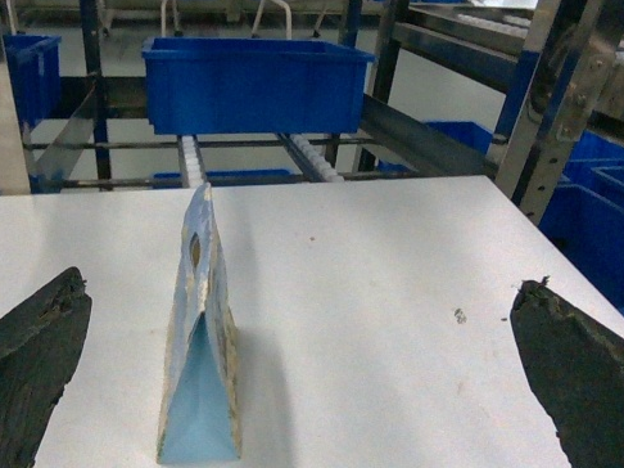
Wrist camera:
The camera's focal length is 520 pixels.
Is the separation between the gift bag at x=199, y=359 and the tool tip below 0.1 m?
nope

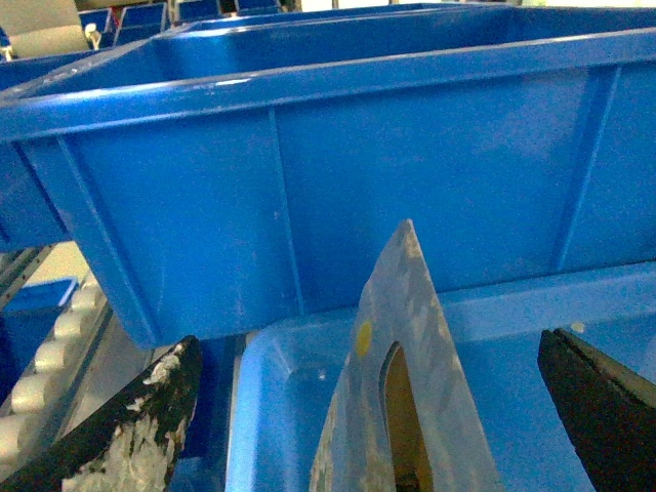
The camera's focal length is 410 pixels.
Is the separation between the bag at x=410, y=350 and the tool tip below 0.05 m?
yep

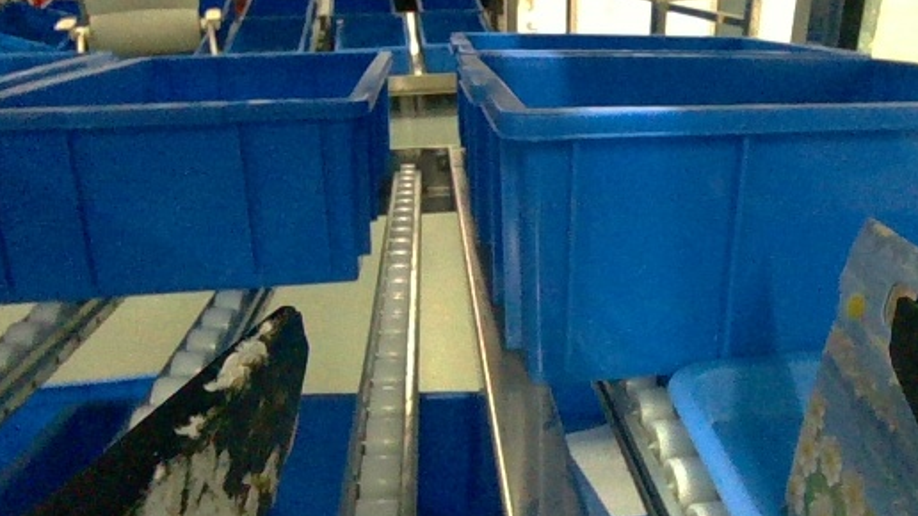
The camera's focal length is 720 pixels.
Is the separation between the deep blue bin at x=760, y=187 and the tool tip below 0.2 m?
nope

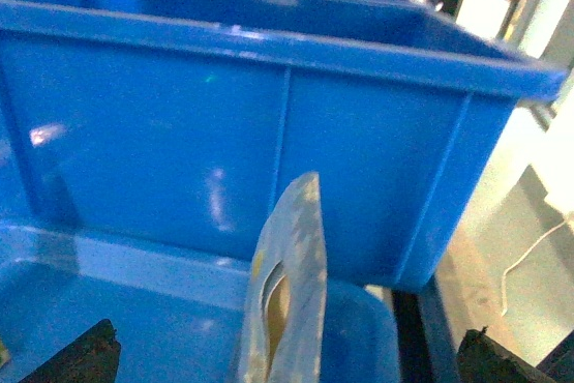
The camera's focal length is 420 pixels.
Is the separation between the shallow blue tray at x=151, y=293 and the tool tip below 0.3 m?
yep

